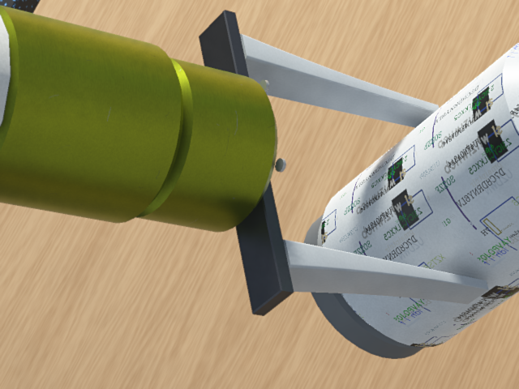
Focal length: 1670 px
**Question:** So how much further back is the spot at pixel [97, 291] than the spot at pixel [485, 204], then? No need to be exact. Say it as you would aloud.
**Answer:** one hundred fourteen centimetres

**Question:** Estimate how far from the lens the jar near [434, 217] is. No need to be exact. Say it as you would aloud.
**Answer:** sixty-five centimetres

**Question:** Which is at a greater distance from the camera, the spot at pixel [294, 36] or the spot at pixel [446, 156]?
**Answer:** the spot at pixel [294, 36]

